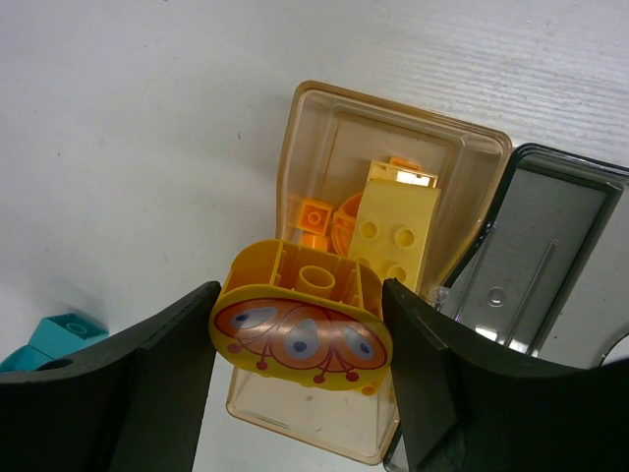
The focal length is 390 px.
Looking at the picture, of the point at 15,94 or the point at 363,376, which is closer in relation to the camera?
the point at 363,376

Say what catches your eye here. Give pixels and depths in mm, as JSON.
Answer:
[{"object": "pale yellow brick", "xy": [397, 231], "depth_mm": 162}, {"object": "amber-orange box", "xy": [295, 128], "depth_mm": 146}, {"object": "yellow oval lego", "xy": [295, 342], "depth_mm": 119}]

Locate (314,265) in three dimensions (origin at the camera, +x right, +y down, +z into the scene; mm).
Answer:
(-1, 9, 135)

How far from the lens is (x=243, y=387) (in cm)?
19.5

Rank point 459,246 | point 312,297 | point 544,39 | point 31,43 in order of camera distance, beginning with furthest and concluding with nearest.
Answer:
point 31,43 > point 544,39 > point 459,246 > point 312,297

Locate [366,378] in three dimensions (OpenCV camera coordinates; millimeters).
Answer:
(16, 44, 123)

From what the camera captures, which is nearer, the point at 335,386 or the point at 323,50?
the point at 335,386

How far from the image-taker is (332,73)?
19.7cm

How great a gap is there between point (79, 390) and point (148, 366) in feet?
0.08

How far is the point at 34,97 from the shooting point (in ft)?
0.76

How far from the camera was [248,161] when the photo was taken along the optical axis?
0.22 metres

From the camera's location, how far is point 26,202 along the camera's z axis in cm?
25.4

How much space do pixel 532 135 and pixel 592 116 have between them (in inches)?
1.05

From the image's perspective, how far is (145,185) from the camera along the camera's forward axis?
235mm

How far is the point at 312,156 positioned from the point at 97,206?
5.61 inches

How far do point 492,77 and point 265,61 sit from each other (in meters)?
0.11

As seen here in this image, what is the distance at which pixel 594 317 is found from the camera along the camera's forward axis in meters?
0.21

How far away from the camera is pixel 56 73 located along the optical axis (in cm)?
22.4
